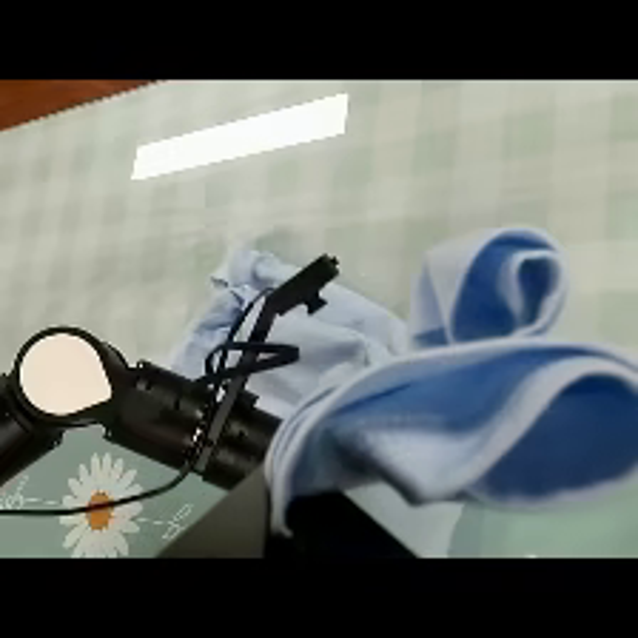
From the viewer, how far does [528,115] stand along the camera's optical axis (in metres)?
0.526

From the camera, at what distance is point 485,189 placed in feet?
1.742

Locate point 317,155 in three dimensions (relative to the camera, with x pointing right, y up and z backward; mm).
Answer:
(40, 195, -637)

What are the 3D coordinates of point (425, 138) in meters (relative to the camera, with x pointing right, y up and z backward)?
(0.131, 0.191, -0.573)

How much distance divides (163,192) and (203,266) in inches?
4.78

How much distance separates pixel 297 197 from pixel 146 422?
28.1cm

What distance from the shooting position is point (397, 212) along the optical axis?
57.2 centimetres

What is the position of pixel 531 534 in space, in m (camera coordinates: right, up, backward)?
(0.177, -0.125, -0.456)

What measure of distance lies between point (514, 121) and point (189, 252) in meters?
0.341

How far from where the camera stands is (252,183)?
674 millimetres

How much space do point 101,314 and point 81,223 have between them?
0.449 ft

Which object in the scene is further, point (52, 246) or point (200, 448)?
point (52, 246)

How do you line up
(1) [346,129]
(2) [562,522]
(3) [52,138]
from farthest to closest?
(3) [52,138]
(1) [346,129]
(2) [562,522]

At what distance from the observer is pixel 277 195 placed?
653 mm

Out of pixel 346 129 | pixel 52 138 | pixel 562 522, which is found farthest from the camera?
pixel 52 138

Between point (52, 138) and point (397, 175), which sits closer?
point (397, 175)

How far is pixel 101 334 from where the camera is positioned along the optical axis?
0.741m

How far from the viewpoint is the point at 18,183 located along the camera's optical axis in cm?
90.2

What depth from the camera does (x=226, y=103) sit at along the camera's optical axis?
723 mm

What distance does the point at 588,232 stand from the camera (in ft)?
1.573

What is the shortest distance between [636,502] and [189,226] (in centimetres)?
49.3

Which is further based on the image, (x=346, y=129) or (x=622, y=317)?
(x=346, y=129)

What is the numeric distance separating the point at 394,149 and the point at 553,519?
1.117 ft
